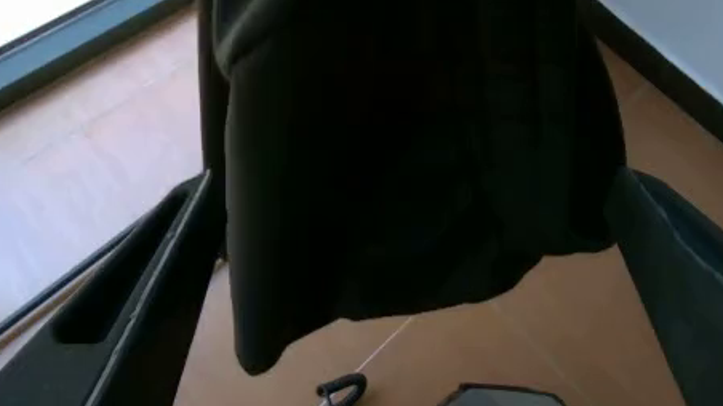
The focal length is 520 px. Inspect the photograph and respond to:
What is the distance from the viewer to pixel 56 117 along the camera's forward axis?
1.207 meters

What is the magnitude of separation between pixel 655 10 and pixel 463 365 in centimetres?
105.0

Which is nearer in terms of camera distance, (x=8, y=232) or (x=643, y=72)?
(x=8, y=232)

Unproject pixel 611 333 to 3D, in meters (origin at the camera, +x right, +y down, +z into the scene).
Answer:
(0.588, 0.306, 1.196)

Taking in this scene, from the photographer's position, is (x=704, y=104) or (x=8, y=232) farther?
(x=704, y=104)

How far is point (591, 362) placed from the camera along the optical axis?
116.4 cm

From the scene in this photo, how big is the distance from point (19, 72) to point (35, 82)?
0.039 m

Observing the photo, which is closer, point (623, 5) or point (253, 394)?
point (253, 394)

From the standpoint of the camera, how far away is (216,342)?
109.4cm

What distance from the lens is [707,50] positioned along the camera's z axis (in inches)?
51.21

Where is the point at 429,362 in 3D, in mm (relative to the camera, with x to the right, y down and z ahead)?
(149, 345, 1124)

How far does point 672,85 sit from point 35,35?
162.0 cm

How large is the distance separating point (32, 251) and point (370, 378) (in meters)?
0.748

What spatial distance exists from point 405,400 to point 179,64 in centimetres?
95.2

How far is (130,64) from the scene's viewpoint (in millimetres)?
1284

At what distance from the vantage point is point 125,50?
1.295 metres

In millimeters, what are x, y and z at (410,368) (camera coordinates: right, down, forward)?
(107, 358, 1121)

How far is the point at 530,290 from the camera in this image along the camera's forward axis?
121.2 centimetres

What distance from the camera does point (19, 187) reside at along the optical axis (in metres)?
1.141

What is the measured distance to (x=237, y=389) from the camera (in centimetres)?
106.8

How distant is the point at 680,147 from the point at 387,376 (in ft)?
3.387
